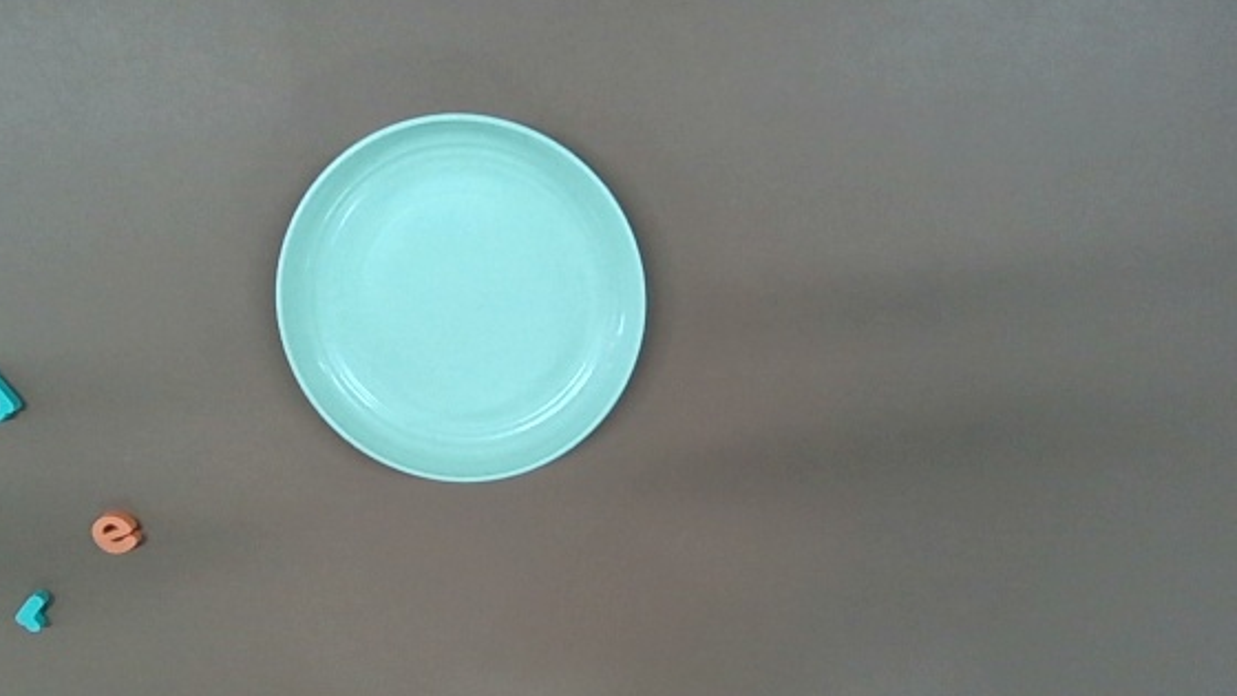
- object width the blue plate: 19.7 cm
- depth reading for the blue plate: 47.6 cm
